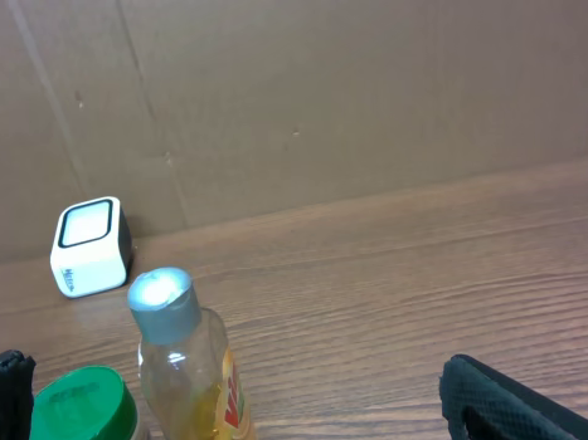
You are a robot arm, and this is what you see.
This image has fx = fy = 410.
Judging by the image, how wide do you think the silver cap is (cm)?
2.9 centimetres.
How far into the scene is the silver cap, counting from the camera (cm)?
18.3 centimetres.
